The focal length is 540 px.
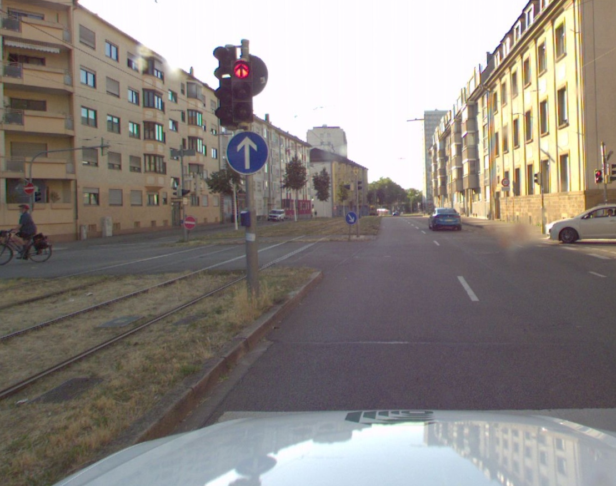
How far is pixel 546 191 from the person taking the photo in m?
29.8

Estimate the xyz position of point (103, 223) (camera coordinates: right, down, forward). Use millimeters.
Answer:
(-14283, -1523, 41209)

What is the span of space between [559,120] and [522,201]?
28.9 feet

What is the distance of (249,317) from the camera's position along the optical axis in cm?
707

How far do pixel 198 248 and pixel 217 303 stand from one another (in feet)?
45.9

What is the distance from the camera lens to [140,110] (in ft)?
154

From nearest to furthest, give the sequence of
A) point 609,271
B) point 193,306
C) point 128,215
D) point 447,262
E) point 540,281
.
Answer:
point 193,306
point 540,281
point 609,271
point 447,262
point 128,215

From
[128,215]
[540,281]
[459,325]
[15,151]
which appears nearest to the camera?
[459,325]

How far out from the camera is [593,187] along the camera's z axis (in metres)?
23.2

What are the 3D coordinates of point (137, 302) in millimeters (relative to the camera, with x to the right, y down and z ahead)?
(-2725, 944, 9511)

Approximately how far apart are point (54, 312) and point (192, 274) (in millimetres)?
3935

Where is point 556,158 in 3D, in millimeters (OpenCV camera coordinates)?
(13433, -4423, 27045)

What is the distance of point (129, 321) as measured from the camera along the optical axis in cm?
758

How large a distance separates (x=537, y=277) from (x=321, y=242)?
13.2 meters

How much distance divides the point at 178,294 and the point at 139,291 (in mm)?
685

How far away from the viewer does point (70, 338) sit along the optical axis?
6989mm

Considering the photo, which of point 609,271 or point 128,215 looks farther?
point 128,215

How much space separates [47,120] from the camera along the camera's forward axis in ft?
115

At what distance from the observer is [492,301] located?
821 cm

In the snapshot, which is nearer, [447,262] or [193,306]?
[193,306]

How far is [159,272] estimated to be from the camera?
1371cm

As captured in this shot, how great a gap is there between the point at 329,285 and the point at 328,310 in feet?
8.32

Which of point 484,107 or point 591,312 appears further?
point 484,107
